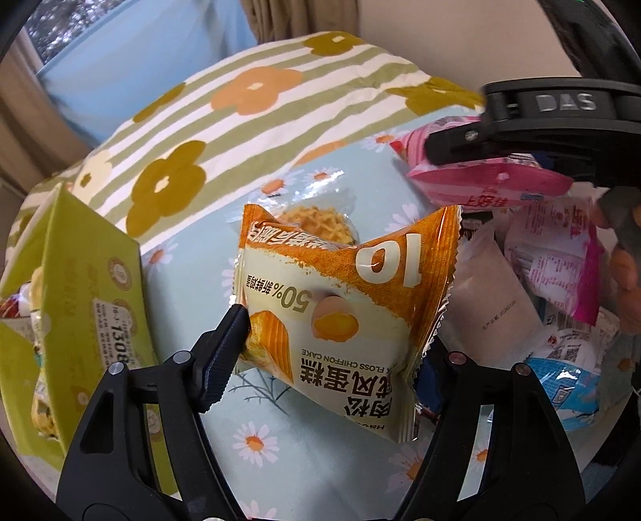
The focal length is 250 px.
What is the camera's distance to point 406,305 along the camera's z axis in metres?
0.081

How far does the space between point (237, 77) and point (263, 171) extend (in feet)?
1.703

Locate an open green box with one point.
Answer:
(80, 301)

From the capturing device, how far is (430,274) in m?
0.079

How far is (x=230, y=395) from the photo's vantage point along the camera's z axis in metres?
0.167

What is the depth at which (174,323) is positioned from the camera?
19.7 cm

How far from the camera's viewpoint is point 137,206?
51.2 cm

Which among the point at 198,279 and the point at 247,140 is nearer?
the point at 198,279

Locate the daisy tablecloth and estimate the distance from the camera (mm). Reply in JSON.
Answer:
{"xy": [192, 281], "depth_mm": 213}

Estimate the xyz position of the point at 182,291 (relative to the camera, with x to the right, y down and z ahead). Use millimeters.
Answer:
(-134, 43, 210)

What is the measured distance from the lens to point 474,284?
0.147 m

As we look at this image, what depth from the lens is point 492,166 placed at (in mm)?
124

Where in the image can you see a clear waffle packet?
(317,217)

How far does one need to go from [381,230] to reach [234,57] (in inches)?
42.22

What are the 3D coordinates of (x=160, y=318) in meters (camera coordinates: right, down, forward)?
(-0.160, 0.071, 0.202)

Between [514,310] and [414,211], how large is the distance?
12.4cm

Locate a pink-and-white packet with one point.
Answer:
(553,257)

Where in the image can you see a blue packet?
[561, 377]

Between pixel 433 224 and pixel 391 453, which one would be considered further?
pixel 391 453

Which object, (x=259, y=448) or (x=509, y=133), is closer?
(x=509, y=133)

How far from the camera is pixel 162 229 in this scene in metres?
0.469

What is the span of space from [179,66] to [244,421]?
141.1 cm

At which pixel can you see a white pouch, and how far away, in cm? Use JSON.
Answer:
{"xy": [489, 305], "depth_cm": 13.6}
